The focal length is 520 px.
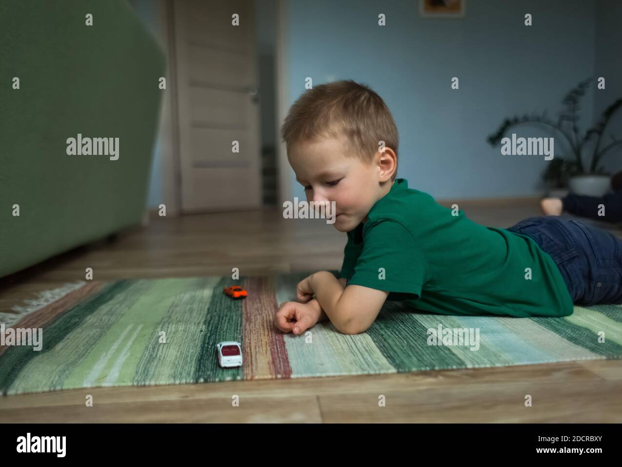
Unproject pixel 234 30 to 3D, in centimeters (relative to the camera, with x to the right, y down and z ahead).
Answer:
(-61, -161, 413)

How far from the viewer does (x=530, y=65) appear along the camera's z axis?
4.15 meters

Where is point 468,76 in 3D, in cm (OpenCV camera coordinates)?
(124, -123, 410)

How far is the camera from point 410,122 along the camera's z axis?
13.4 feet

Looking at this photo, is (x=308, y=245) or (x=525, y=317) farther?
(x=308, y=245)

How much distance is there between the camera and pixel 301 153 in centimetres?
86

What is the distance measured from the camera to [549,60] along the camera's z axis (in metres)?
4.17

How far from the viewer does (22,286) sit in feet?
4.43

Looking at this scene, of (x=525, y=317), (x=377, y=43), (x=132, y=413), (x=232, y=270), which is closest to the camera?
(x=132, y=413)

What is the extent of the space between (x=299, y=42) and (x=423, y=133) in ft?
3.90

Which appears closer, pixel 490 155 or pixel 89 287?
pixel 89 287

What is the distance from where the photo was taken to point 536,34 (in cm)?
413

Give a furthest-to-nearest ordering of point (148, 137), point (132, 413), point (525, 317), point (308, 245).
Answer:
point (148, 137), point (308, 245), point (525, 317), point (132, 413)

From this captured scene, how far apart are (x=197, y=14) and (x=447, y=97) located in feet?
6.55

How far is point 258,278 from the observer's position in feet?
4.56

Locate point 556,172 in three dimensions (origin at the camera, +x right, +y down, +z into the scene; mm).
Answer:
(1916, -477, 4065)

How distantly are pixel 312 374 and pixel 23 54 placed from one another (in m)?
0.90

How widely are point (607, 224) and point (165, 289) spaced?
2026 mm

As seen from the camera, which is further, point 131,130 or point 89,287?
point 131,130

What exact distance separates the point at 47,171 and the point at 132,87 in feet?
2.77

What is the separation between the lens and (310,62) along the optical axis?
3.97 m

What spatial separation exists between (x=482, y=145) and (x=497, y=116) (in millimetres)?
256

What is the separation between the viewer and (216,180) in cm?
407
